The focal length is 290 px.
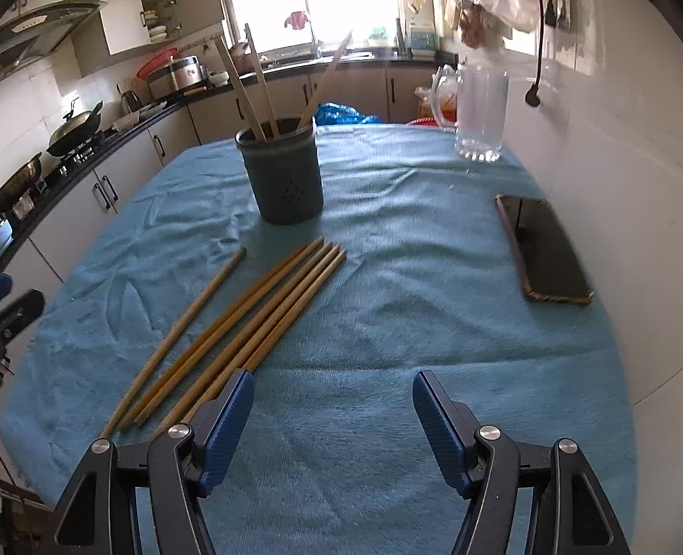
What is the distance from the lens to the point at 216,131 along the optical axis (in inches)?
55.03

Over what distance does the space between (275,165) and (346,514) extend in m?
0.280

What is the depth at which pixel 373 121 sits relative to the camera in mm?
712

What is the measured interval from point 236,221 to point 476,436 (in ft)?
1.056

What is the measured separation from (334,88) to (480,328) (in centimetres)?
138.5

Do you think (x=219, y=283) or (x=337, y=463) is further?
(x=219, y=283)

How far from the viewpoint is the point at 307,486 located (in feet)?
0.446

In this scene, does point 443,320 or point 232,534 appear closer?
point 232,534

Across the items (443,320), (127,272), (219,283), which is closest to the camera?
(443,320)

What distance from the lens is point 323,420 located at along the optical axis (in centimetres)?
16.6

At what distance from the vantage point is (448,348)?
7.55 inches

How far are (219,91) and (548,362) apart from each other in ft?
5.530

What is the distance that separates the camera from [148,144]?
1.046 m

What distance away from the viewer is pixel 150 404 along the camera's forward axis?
16.9 cm

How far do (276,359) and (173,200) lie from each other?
351mm

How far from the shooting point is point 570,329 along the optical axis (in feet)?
0.606

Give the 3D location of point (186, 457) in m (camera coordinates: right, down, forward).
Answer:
(-0.044, 0.050, 0.062)

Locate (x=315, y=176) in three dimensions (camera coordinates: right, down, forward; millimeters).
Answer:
(-27, -106, 288)

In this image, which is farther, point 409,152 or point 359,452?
point 409,152

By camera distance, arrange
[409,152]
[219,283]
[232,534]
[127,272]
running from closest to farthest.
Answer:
[232,534], [219,283], [127,272], [409,152]

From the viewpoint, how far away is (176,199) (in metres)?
0.399

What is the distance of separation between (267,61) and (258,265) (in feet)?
6.434

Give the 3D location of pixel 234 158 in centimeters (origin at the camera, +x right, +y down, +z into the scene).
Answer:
(-19.4, -22.2, 47.5)
